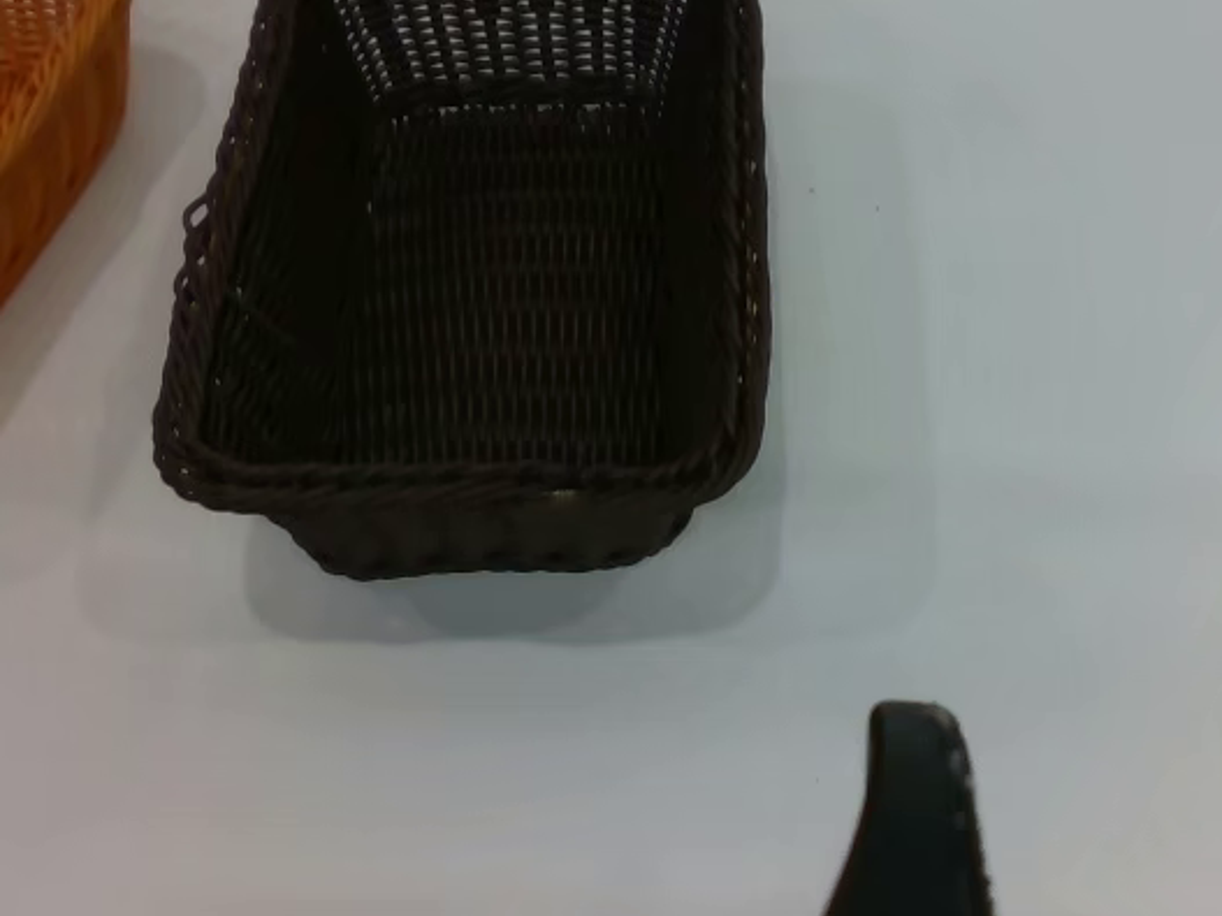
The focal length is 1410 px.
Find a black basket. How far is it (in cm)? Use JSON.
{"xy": [464, 242], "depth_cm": 63.3}
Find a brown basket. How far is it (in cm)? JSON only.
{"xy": [47, 56], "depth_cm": 59.0}
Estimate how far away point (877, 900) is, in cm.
9.2
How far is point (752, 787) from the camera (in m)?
0.51
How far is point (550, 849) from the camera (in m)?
0.49
